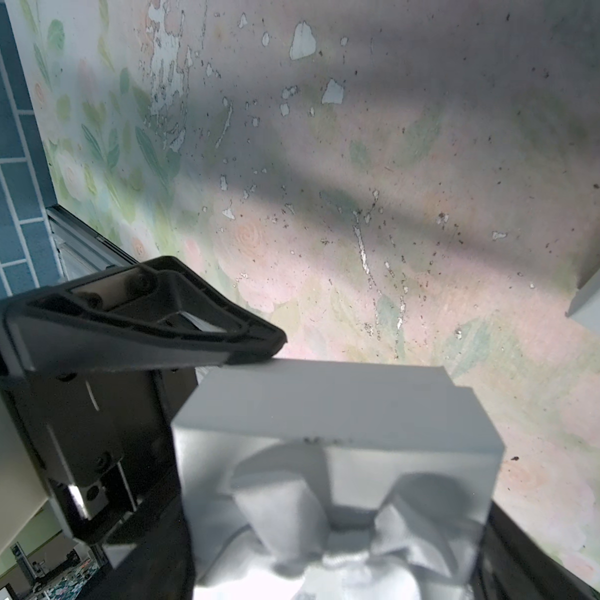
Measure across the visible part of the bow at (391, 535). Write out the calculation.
Physical span ≈ 5.5 cm
Opposite edges: (237, 532), (477, 538)
Span in pixels = √((477 - 237)² + (538 - 532)²) = 240 px
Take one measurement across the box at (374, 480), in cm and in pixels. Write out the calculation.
Physical span ≈ 6.9 cm
Opposite edges: (180, 477), (494, 483)
Span in pixels = √((494 - 180)² + (483 - 477)²) = 314 px
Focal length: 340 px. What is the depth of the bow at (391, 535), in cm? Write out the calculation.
Depth = focal length × physical span / span in pixels = 340 × 5.5 / 240 = 7.8 cm
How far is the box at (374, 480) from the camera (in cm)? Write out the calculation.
Depth = focal length × physical span / span in pixels = 340 × 6.9 / 314 = 7.5 cm
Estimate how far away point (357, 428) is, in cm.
7.6
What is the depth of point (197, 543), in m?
0.081
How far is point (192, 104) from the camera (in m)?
0.290
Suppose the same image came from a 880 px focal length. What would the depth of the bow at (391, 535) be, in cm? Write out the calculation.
Depth = focal length × physical span / span in pixels = 880 × 5.5 / 240 = 20.2 cm
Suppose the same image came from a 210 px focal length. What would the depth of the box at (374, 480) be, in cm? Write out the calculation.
Depth = focal length × physical span / span in pixels = 210 × 6.9 / 314 = 4.6 cm
